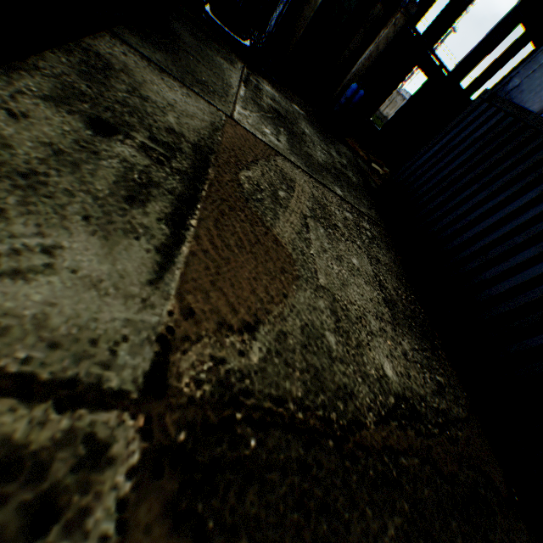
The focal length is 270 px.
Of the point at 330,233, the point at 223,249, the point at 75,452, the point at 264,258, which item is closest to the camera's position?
the point at 75,452

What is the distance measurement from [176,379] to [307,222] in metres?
2.85

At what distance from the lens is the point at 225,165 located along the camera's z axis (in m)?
3.40

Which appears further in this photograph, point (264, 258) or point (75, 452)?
point (264, 258)

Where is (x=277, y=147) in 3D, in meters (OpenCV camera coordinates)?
(0.10, -2.26, 4.93)

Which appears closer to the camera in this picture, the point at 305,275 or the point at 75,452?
the point at 75,452

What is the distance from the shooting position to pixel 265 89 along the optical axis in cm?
693

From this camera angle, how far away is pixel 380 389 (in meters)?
2.68

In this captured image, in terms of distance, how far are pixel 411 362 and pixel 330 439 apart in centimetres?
187

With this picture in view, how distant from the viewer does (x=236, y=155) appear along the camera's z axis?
3.75 meters

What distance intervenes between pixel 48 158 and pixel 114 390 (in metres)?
1.71

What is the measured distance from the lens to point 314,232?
12.5ft

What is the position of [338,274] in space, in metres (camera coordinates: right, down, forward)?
(0.87, 0.04, 3.53)

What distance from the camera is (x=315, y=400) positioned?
212 centimetres

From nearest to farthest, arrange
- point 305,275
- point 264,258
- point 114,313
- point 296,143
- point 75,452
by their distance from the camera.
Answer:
1. point 75,452
2. point 114,313
3. point 264,258
4. point 305,275
5. point 296,143

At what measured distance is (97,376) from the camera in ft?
4.50

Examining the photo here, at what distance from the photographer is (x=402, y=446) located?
240 centimetres

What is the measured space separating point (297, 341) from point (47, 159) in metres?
2.34

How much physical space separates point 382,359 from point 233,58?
7.69 meters

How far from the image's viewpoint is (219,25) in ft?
23.6

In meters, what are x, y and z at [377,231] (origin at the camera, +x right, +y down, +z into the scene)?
(2.22, -0.84, 5.67)

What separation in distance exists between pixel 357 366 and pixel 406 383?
81 cm
